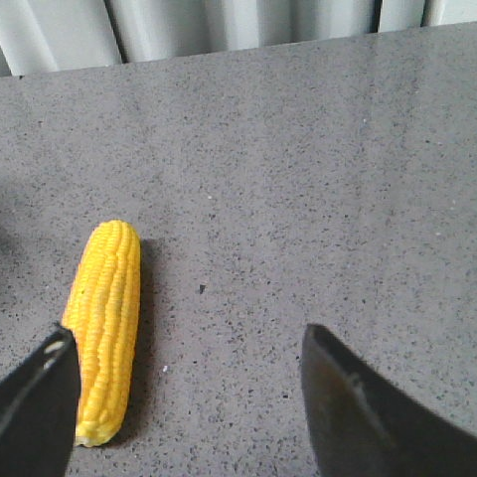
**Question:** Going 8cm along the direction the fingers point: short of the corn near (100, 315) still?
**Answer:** Yes

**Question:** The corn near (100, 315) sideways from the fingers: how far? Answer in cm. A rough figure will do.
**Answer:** Left: 5cm

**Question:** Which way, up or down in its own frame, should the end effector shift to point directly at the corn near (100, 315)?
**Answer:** Down

